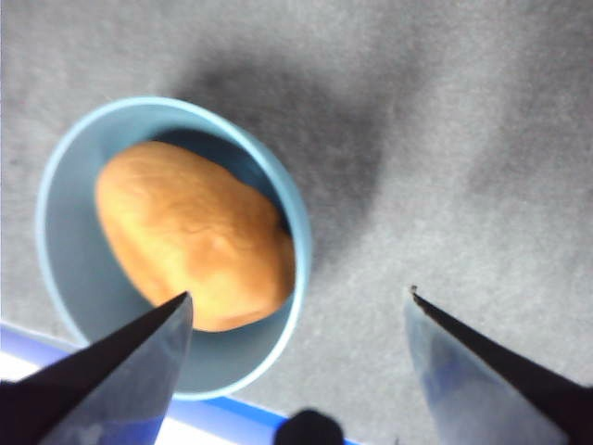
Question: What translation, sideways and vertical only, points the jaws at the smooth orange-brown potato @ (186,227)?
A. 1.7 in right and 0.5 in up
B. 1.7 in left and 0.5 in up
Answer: B

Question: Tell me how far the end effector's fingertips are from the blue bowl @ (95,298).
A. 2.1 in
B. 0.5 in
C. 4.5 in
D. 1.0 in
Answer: C

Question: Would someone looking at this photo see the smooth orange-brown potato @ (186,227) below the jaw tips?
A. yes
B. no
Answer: B

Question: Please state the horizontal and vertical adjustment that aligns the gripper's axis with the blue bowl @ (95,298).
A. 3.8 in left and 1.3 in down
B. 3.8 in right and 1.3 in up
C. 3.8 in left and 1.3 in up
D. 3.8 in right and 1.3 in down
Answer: A

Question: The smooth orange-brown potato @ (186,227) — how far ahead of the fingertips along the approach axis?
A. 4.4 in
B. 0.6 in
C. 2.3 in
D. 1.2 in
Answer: D

